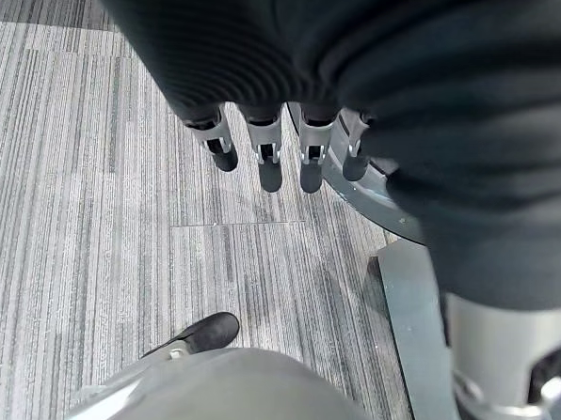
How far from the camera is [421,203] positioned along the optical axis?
65mm

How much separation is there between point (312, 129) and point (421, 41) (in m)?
0.092

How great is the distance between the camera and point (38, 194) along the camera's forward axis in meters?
0.512

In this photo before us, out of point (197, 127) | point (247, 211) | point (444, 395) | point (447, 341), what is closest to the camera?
point (447, 341)

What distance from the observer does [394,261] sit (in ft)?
1.783

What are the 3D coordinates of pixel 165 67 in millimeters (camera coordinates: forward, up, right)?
(75, 35, -28)

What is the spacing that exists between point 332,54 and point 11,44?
0.806m

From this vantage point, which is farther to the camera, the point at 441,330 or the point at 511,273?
the point at 441,330

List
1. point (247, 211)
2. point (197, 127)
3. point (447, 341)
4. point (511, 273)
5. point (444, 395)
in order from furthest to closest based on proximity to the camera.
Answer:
point (247, 211)
point (444, 395)
point (197, 127)
point (447, 341)
point (511, 273)

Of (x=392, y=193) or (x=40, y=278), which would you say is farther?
(x=40, y=278)

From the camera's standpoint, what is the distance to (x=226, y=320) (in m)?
0.500

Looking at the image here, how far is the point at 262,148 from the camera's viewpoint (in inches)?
6.31

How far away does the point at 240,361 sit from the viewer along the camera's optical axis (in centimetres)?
19.9

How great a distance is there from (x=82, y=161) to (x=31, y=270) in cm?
20.2

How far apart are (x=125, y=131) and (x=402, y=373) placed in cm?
71.8

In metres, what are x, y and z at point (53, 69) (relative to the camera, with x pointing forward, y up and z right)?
(0.601, 0.274, -0.441)

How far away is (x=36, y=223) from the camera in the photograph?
0.496 metres

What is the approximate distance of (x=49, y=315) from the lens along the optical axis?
455 mm

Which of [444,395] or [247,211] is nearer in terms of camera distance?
[444,395]

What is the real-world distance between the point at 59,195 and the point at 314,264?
18.54 inches

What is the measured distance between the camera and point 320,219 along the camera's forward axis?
0.630 m

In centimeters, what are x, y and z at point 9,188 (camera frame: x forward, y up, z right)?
(50.4, 3.5, -44.5)

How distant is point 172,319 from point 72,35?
61.9cm
